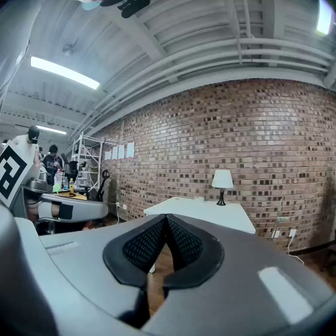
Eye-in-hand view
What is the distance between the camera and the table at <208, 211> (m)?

About 0.767 m from the camera.

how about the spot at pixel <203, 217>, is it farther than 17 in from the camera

Yes.

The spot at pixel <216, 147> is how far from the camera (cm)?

It's roughly 107.9 cm from the lens.

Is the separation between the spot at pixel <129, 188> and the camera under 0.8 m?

No.

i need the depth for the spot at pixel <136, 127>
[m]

The spot at pixel <136, 127> sits about 1.776 m away.

